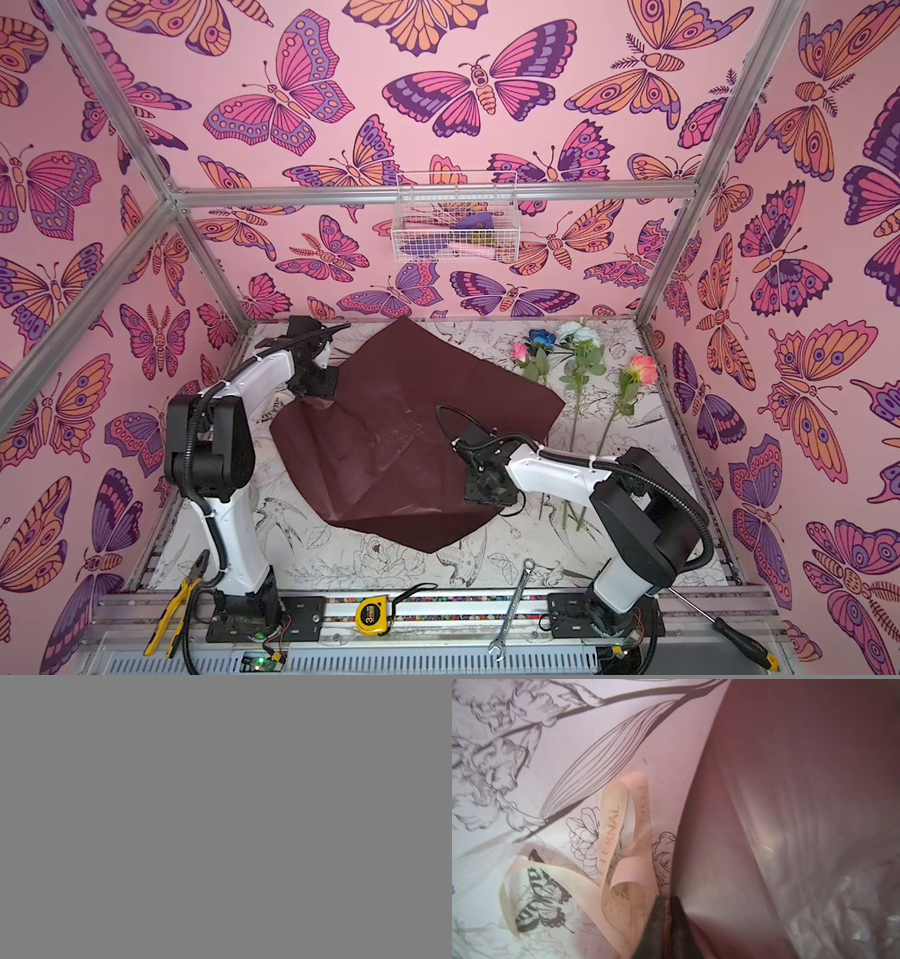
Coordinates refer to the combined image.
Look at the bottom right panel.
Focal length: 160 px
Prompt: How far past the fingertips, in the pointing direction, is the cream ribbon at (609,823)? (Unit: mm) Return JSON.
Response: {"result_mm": 69}

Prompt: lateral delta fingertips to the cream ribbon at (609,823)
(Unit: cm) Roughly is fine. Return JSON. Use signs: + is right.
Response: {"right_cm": -5}

